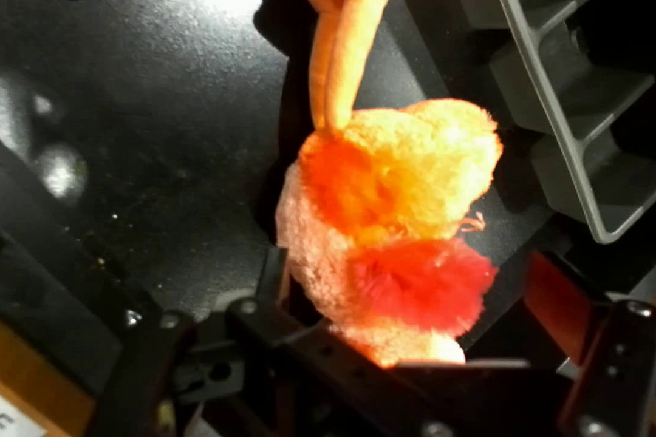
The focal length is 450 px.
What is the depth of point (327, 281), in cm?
17.8
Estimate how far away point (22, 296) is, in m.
0.142
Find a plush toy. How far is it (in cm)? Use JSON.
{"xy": [390, 172], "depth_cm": 16.6}
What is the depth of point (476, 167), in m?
0.170
